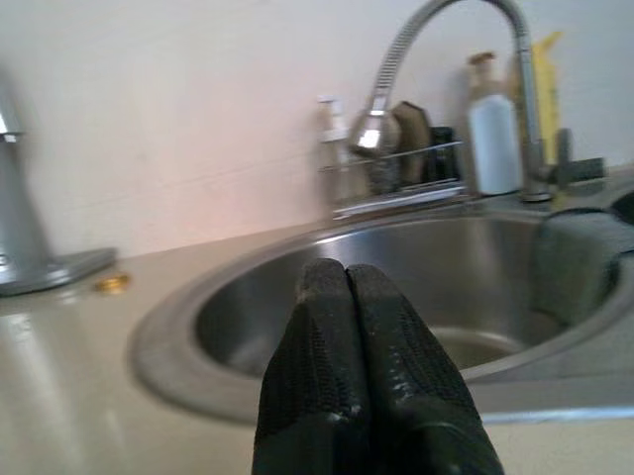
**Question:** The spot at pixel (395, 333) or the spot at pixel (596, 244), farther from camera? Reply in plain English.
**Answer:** Looking at the spot at pixel (395, 333) and the spot at pixel (596, 244), the one further back is the spot at pixel (596, 244).

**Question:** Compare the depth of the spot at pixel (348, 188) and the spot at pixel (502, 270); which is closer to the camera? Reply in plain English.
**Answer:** In this photo, of the spot at pixel (348, 188) and the spot at pixel (502, 270), the one closer to the camera is the spot at pixel (502, 270).

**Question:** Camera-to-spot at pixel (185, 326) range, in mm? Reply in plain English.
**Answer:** Seen from the camera, the spot at pixel (185, 326) lies at a depth of 373 mm.

